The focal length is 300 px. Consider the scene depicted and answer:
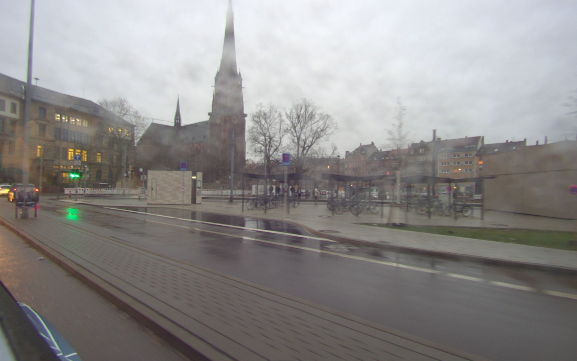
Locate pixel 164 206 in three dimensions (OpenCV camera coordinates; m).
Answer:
(-9.84, 2.14, 24.65)

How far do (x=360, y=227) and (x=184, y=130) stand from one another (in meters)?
14.2

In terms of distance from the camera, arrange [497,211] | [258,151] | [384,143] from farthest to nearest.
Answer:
[258,151] → [497,211] → [384,143]

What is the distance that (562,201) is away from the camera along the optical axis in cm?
1796

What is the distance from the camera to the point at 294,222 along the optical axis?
13522 mm

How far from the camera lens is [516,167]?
22083mm

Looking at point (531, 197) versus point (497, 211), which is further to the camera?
point (497, 211)

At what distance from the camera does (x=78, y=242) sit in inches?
279

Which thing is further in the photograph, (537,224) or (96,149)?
(96,149)

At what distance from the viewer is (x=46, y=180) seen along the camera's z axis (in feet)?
226

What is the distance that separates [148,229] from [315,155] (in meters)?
43.5

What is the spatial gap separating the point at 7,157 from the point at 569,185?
87127 millimetres

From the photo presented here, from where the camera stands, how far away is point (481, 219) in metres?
18.3

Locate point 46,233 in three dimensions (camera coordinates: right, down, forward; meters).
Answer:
(-6.64, 1.47, 8.40)

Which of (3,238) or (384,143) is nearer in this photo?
(3,238)

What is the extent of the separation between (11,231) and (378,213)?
1833cm

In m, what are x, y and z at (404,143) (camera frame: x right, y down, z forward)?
(5.76, -1.66, 14.28)

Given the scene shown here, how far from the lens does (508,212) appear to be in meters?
23.2

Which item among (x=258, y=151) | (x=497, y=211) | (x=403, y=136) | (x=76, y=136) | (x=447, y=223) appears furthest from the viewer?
(x=76, y=136)

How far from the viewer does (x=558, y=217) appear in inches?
714

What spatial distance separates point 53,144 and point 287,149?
55091mm

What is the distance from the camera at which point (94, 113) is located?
215 ft

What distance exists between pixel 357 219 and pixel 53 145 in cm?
7940
